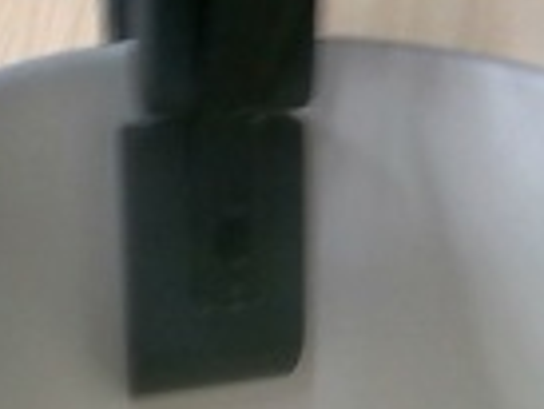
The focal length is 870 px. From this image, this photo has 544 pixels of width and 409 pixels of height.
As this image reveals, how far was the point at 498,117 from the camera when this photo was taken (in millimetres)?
104

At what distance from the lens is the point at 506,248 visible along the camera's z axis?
0.340 ft

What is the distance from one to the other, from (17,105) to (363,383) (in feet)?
0.17

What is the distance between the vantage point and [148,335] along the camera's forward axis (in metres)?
0.10

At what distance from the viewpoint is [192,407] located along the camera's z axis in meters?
0.10

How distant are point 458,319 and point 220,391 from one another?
1.17 inches

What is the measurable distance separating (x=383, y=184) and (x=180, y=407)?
0.04 metres

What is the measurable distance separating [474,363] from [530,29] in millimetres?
129

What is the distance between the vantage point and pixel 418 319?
108 mm

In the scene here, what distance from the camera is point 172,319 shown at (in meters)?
0.10

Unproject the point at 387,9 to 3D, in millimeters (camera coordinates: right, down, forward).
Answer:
(33, -56, 247)

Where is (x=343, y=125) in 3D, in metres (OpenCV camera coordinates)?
(0.009, -0.010, 0.114)

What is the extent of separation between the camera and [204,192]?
93 mm

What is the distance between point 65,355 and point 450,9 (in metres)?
0.17

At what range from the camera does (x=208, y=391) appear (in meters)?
0.10

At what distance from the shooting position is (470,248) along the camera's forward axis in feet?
0.35

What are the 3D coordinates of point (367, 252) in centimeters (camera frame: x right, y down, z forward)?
(1.2, 0.6, 11.0)
